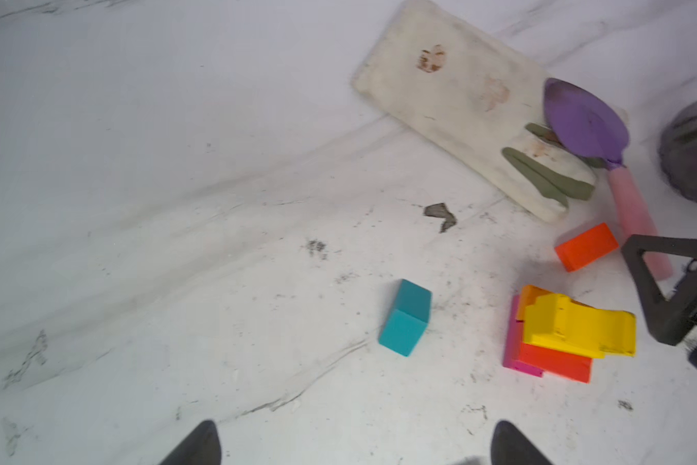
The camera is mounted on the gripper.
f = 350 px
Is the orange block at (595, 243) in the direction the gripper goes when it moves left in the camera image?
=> no
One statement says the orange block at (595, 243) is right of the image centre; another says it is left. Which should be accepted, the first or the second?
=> the first
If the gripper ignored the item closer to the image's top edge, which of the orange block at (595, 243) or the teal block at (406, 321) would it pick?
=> the teal block
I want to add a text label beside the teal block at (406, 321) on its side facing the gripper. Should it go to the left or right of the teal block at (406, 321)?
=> left
